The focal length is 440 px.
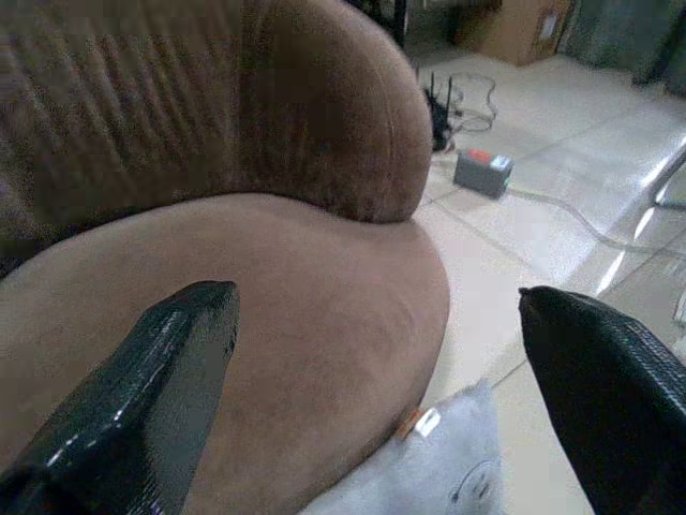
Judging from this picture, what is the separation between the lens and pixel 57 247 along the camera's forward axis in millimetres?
657

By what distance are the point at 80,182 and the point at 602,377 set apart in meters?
0.739

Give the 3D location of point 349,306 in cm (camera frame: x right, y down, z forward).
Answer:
(0.5, 6.1, 55.2)

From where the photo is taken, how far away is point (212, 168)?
739mm

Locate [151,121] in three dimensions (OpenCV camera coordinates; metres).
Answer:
(-0.298, -0.210, 0.666)

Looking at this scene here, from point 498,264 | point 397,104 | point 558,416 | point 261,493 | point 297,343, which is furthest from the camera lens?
point 498,264

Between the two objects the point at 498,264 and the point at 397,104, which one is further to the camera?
the point at 498,264

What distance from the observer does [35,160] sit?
1.993ft

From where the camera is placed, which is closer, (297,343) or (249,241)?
(297,343)

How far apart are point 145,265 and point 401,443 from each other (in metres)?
0.405

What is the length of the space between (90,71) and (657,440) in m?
0.746

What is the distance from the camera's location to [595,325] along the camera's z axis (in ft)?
0.248

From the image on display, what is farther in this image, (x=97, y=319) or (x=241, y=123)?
(x=241, y=123)

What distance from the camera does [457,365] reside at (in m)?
0.954

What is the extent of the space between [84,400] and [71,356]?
50.1 centimetres

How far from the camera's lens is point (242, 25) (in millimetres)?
660

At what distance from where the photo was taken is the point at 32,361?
0.475m

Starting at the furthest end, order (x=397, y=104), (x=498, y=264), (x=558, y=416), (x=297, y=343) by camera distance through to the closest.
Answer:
(x=498, y=264)
(x=397, y=104)
(x=297, y=343)
(x=558, y=416)

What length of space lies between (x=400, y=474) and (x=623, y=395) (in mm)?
440

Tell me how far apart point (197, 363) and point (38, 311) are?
0.584 metres

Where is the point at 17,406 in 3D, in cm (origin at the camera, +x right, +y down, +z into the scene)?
(-32.9, 14.8, 43.6)

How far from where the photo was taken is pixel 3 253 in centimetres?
60.6

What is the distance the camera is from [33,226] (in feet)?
2.083
